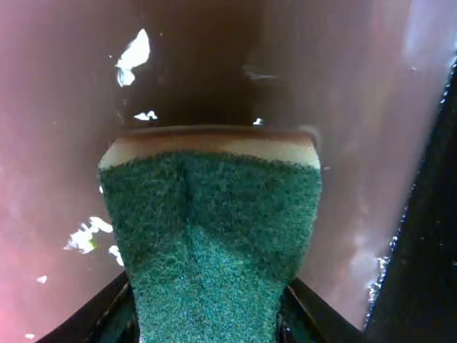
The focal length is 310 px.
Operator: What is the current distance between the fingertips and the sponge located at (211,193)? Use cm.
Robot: Approx. 3.6 centimeters
